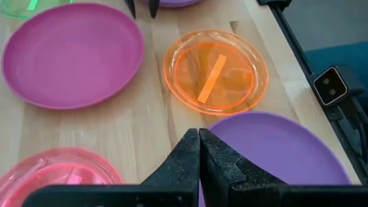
### Which one's further back, point (x=106, y=115) or point (x=271, y=7)?
point (x=271, y=7)

### Which of these is closer to the viewer: point (x=359, y=124) or the pink plate at (x=32, y=177)?
the pink plate at (x=32, y=177)

### Tell me which of point (x=333, y=23) and point (x=132, y=126) sits nearer to the lens.
point (x=132, y=126)

### In the actual world, the purple plate at (x=280, y=157) is how far from point (x=359, y=124) (centimetres)?
11.5 cm

### Distance of the purple plate at (x=280, y=157) from the lens (centimetres)?
28.9 cm

### Let me know the depth of point (x=2, y=139). Use centimetres.
27.0 cm

### How far away from the viewer does point (x=328, y=26) sit (centimetres)?
158.4 cm

